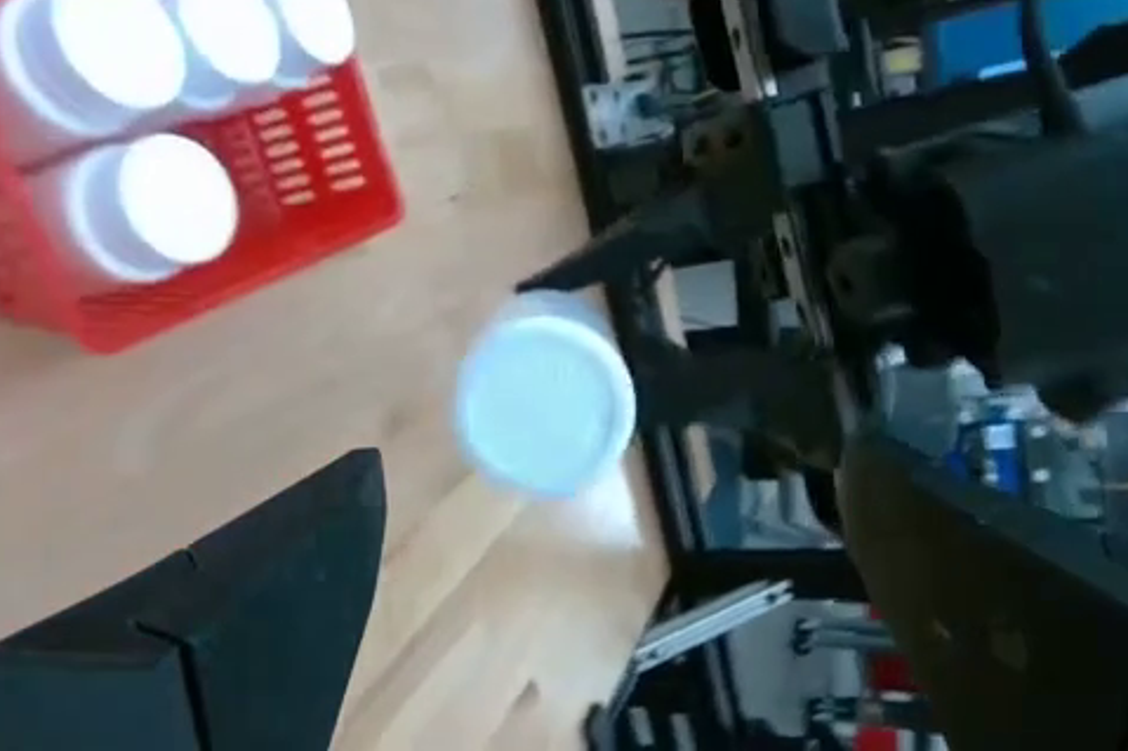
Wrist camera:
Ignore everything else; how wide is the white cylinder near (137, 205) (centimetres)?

4.8

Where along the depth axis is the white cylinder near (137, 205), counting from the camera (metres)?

0.200

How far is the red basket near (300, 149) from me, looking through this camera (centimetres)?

31.8

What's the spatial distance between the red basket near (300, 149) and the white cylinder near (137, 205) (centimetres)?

12.6

